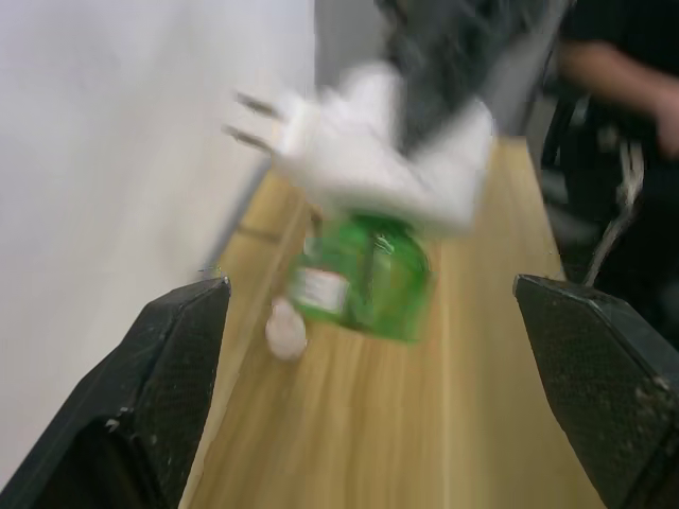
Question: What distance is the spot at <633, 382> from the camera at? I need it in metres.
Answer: Approx. 0.063 metres

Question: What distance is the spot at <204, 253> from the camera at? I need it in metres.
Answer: Approx. 0.352 metres

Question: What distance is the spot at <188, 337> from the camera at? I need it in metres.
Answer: Approx. 0.075 metres

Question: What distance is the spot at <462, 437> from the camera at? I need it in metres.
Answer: Approx. 0.256 metres

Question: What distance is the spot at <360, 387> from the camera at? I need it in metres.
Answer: Approx. 0.276 metres

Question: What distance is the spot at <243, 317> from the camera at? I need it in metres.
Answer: Approx. 0.314 metres

